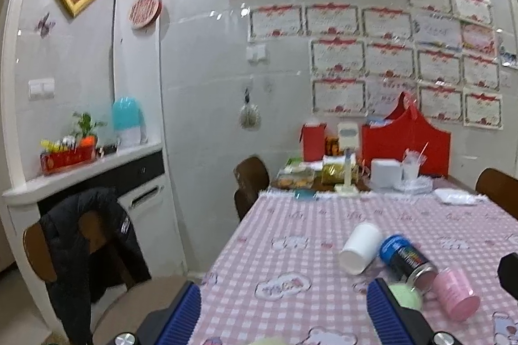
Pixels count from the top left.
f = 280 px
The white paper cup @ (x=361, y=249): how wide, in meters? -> 0.060m
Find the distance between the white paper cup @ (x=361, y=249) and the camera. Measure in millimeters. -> 468mm
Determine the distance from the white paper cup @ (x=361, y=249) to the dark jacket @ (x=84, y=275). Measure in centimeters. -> 83.9cm
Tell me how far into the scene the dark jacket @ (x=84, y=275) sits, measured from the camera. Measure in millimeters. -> 722mm
